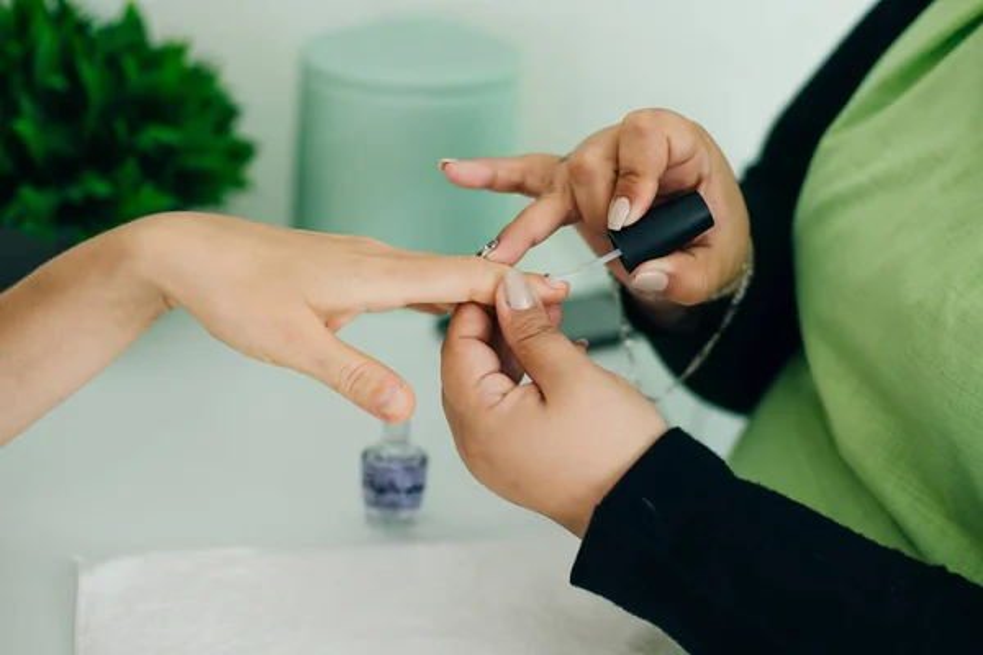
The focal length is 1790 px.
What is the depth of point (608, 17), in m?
1.24
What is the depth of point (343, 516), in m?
0.86
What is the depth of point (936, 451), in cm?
72.5
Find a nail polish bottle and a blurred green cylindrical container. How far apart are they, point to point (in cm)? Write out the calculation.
Nail polish bottle: pixel (394, 475), depth: about 84.1 cm
Blurred green cylindrical container: pixel (403, 131), depth: about 108.7 cm
Gap across the image: about 18.9 cm
Depth gap = 108.7 - 84.1 = 24.6 cm
Straight-line distance = sqrt(gap across the image^2 + depth gap^2) = sqrt(18.9^2 + 24.6^2) = 31.0 cm
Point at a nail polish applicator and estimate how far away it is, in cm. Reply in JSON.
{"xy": [654, 234], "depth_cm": 76.0}
